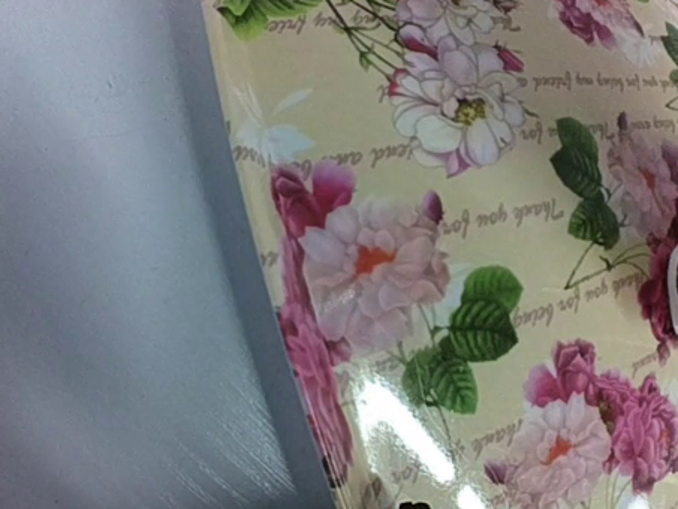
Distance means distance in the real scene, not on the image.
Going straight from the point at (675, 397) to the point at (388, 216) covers 10 centimetres.
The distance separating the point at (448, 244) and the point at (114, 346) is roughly 7 centimetres.
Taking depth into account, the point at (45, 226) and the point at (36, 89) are 3 centimetres apart.
